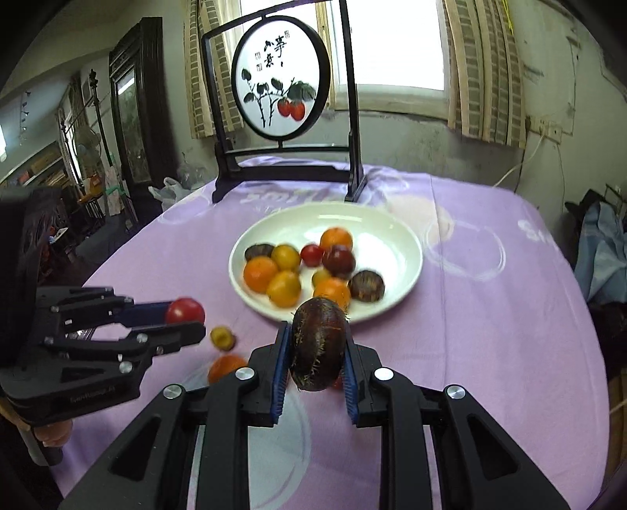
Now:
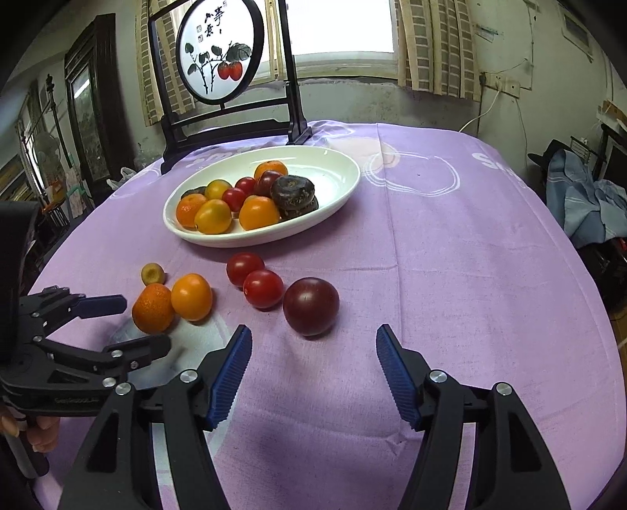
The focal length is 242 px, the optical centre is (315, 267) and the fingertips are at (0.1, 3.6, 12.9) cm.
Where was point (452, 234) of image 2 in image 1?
[494, 325]
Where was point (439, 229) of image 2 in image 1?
[484, 319]
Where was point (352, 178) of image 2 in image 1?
[415, 260]
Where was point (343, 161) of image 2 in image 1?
[406, 236]
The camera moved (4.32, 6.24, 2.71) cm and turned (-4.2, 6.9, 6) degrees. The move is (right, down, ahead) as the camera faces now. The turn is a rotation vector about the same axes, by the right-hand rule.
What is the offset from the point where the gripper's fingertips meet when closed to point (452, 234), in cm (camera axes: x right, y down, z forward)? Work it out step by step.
In image 1: (494, 325)
Lens distortion: too large to triangulate
Depth by eye ≈ 22.1 cm
Right of the camera ≈ 14.3 cm
Down from the camera ≈ -3.4 cm
Offset = (right, down, depth) − fingertips = (14.3, -3.4, 22.1) − (0.1, 3.6, 12.9) = (14.2, -7.0, 9.2) cm
Between the fingers? no
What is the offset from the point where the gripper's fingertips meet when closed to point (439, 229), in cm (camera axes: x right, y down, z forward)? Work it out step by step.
In image 1: (484, 319)
Lens distortion: too large to triangulate
Depth by eye ≈ 22.8 cm
Right of the camera ≈ 13.1 cm
Down from the camera ≈ -4.0 cm
Offset = (right, down, depth) − fingertips = (13.1, -4.0, 22.8) − (0.1, 3.6, 12.9) = (13.0, -7.6, 9.9) cm
Between the fingers? no
